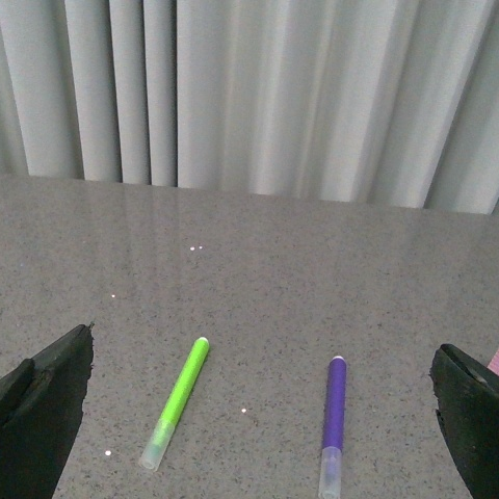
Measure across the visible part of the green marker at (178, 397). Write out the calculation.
Actual span ≈ 12.8 cm
Opposite edges: (146, 468), (205, 338)
Span in the image = √((205 - 146)² + (468 - 338)²) = 143 px
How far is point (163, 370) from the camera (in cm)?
38.4
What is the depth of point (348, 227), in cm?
63.9
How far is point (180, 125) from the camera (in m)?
0.663
